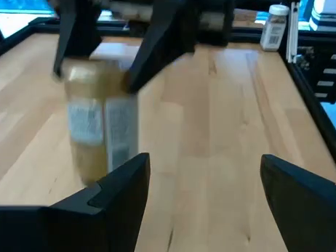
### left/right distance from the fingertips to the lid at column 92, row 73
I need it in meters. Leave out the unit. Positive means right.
-0.07

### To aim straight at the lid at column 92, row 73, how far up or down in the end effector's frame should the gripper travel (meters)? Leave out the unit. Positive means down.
-0.03

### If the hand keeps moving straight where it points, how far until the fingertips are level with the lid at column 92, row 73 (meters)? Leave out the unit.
0.07

